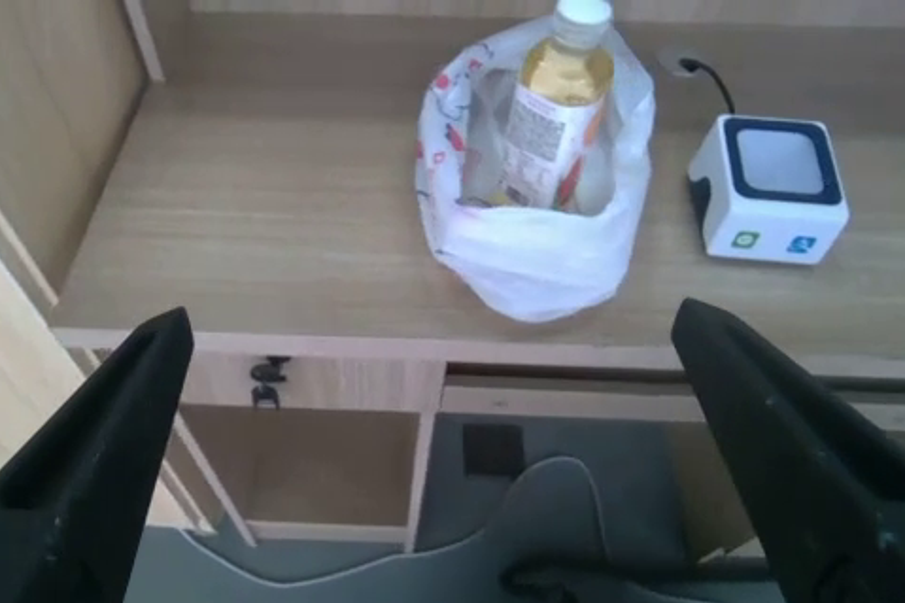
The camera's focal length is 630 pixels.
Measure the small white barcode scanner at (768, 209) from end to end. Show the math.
Actual size ~ 11.8 cm
Edge pixels: (765, 259), (775, 120)
Size in the image = sqrt((775 - 765)**2 + (259 - 120)**2) = 139 px
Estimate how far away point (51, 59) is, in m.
0.505
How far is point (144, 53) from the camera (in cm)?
63.1
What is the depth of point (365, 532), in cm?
102.2
